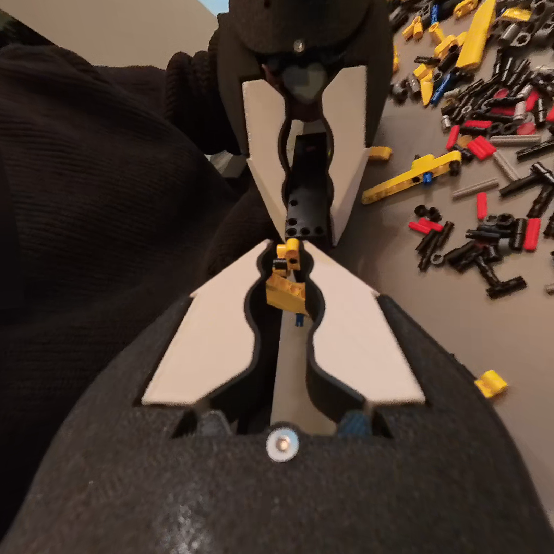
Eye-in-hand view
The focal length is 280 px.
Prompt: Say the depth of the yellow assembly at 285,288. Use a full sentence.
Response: Along the camera's viewing axis, the yellow assembly at 285,288 is 15.8 centimeters out.

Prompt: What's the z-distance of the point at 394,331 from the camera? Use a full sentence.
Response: Looking through the camera, the point at 394,331 is about 8.1 centimeters away.

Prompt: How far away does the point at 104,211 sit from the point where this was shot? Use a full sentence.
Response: The distance from the camera to the point at 104,211 is 25.4 centimeters.

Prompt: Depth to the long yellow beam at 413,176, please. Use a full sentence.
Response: The estimated depth of the long yellow beam at 413,176 from the camera is 18.0 centimeters.

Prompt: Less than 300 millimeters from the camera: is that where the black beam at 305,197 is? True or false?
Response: true

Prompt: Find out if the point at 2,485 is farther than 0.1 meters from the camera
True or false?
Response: true

